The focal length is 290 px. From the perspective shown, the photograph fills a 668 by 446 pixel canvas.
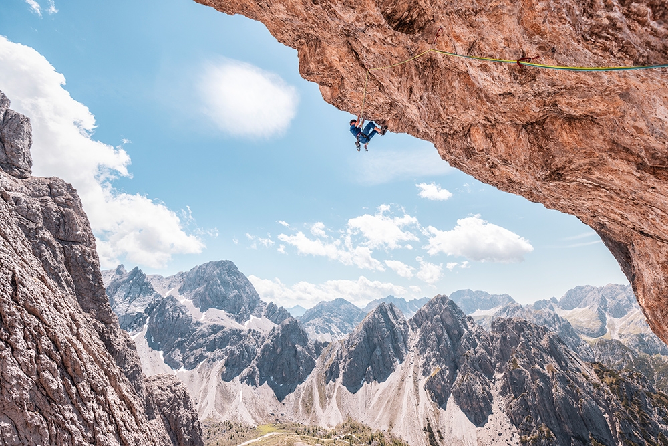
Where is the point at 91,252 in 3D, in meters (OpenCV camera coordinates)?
(-31.28, 3.80, 36.97)

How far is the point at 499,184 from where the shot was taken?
17.0 m

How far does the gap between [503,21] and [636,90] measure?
166 inches

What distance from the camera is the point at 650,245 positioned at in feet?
41.4

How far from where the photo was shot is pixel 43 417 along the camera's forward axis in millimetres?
17047

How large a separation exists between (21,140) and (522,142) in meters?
56.4

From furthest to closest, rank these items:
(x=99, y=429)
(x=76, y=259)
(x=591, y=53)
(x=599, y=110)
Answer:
(x=76, y=259)
(x=99, y=429)
(x=599, y=110)
(x=591, y=53)

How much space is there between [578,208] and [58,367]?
3379cm

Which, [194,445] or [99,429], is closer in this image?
[99,429]

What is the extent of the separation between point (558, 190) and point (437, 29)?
959 centimetres

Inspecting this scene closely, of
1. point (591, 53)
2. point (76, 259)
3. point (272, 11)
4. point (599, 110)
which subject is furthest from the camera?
point (76, 259)

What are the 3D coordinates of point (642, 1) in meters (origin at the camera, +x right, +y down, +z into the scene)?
(6.78, -4.87, 6.28)

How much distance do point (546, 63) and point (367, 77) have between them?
8.09m

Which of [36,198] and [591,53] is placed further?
[36,198]

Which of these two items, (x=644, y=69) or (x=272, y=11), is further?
(x=272, y=11)

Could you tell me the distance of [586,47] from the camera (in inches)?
309

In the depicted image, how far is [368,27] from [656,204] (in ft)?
42.7

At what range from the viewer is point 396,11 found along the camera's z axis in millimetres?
11031

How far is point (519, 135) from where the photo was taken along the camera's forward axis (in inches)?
501

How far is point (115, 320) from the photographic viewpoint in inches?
1383

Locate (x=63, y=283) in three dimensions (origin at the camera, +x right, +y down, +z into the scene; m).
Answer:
(-28.08, 6.23, 29.67)

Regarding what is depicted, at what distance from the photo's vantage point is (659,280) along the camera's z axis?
12.7m

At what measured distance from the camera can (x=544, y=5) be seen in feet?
25.6
